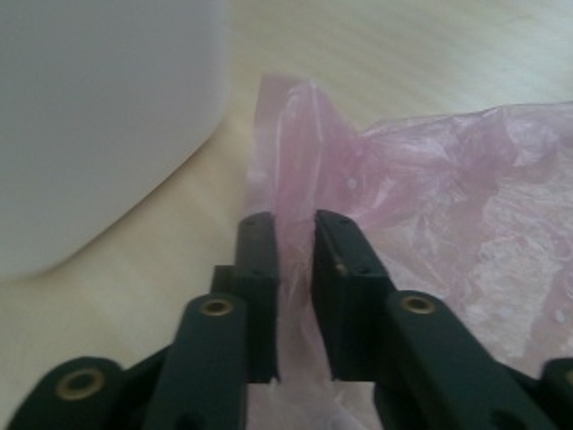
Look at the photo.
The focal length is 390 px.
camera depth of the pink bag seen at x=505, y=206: 119mm
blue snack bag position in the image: Not in the image
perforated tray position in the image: Not in the image
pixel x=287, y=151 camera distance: 123mm
